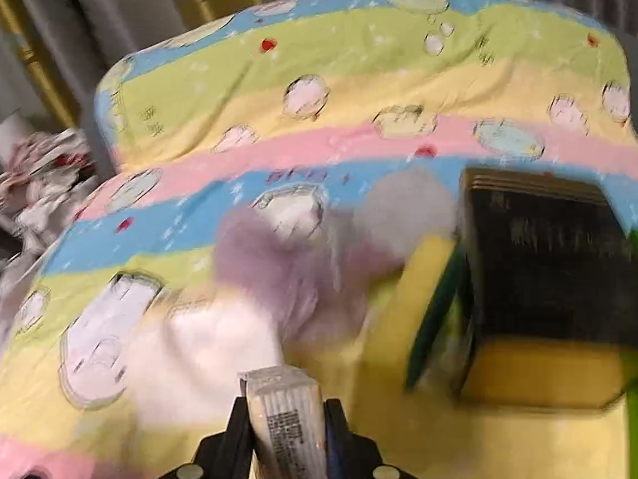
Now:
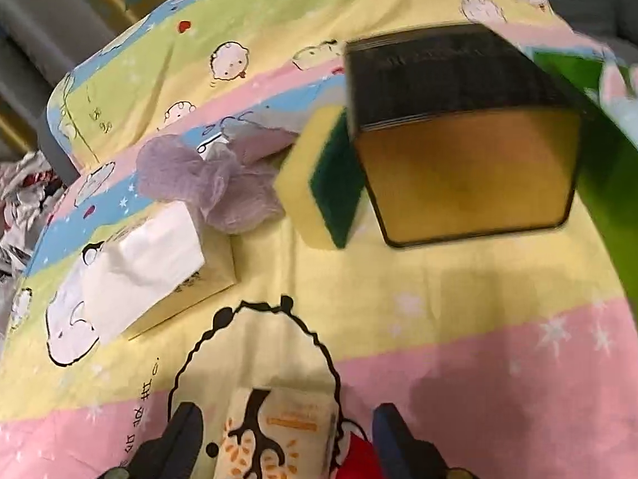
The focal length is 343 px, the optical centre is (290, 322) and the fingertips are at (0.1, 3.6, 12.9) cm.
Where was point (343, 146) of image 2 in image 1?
[443, 295]
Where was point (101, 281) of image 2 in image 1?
[151, 361]
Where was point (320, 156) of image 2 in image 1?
[426, 315]
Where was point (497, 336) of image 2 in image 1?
out of view
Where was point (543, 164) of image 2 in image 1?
[607, 368]
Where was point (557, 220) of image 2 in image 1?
[600, 404]
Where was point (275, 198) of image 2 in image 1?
[357, 323]
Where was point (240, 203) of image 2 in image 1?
[322, 321]
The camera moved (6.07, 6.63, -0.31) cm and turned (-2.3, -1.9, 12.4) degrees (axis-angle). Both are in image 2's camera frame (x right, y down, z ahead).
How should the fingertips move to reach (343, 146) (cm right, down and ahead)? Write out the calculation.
In image 1: (443, 295)
Lens distortion: noticeable, but triangulation still works here
Corrected for the turn = (443, 295) rotated by (2.3, 1.9, -12.4) degrees = (447, 246)
Parallax in x = 447 - 343 = 104 px
Pixels from centre = 447 - 290 = 157 px
Depth = (focal length · move right - pixels from centre · move ahead) / parallax = (343 · 6.07 - 157 · (-0.31)) / 104 = (2082.01 - (-48.67)) / 104 = 2130.68 / 104 = 20.5 cm
Right of the camera ≈ 3.5 cm
Down from the camera ≈ -11.7 cm
From the fingertips = (right, down, depth) - fingertips = (3.5, -11.7, 20.5) - (0.1, 3.6, 12.9) = (3.4, -15.3, 7.6) cm
Would the fingertips close on that exact spot? no
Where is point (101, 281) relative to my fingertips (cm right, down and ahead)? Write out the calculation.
In image 1: (151, 361)
Lens distortion: too large to triangulate
Estimated depth ≈ 22.4 cm
Right of the camera ≈ -14.0 cm
Down from the camera ≈ -3.0 cm
From the fingertips = (right, down, depth) - fingertips = (-14.0, -3.0, 22.4) - (0.1, 3.6, 12.9) = (-14.1, -6.6, 9.5) cm
Would the fingertips close on that exact spot? no
